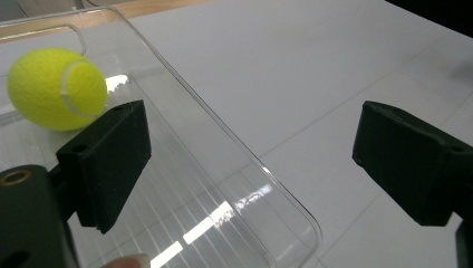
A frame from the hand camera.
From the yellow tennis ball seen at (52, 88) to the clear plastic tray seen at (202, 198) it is 13.5 cm.
